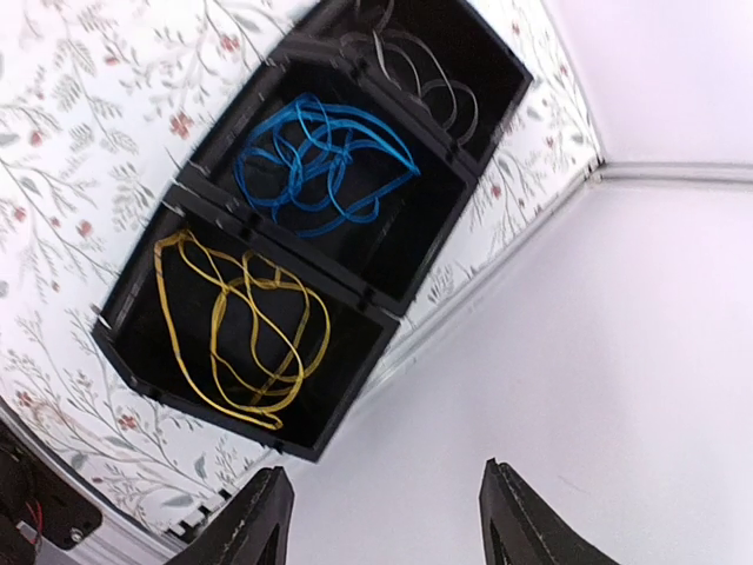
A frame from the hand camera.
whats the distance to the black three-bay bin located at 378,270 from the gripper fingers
236 millimeters

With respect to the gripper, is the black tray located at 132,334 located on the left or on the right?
left

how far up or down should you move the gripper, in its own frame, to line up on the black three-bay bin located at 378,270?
42 millimeters down

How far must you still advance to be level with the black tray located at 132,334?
145 millimeters

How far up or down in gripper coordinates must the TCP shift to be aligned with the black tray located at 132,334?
53 millimeters down

